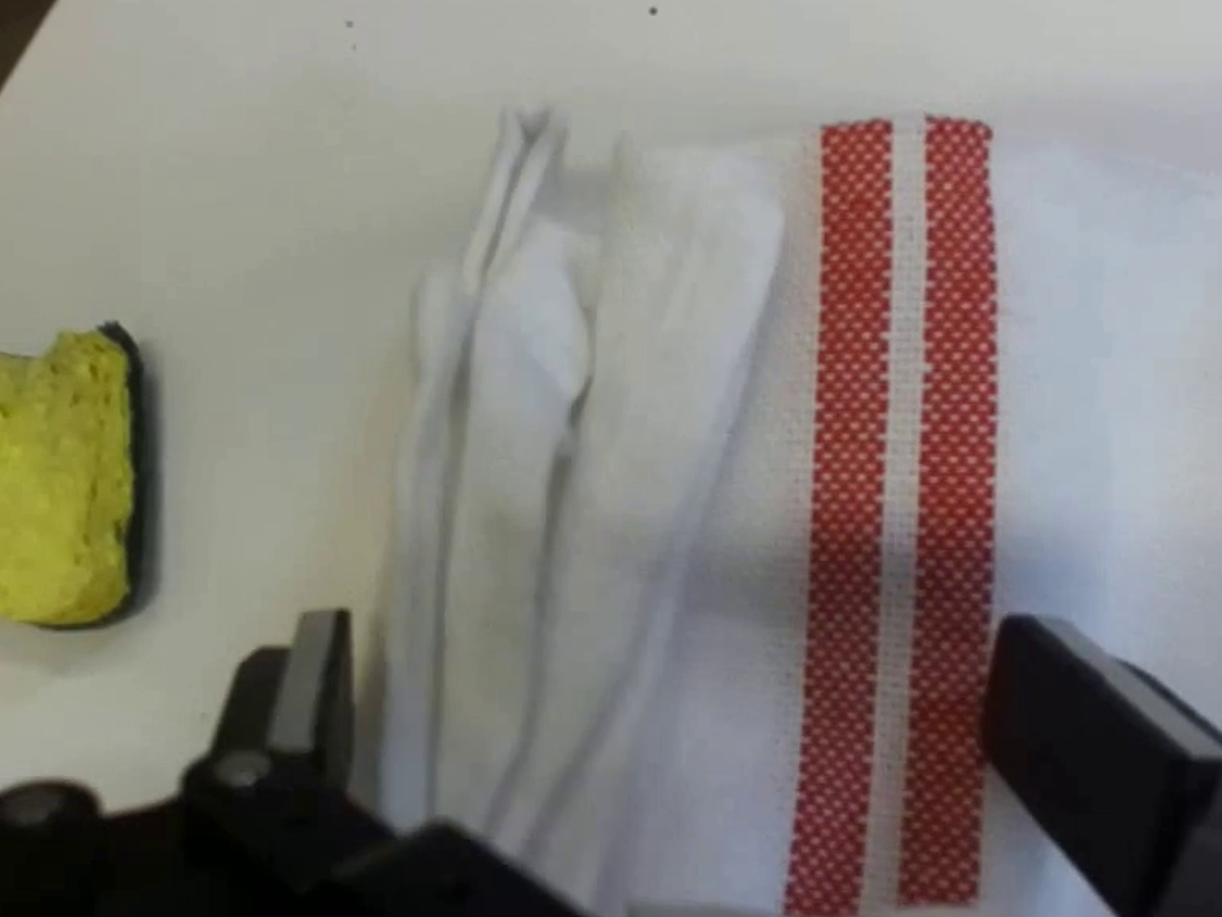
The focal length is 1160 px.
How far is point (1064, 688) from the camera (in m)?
0.143
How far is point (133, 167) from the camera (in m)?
0.295
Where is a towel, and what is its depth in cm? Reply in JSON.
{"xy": [906, 428], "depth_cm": 17.5}
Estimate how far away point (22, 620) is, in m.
0.274
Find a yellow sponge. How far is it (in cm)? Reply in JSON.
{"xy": [32, 483], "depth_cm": 27.5}
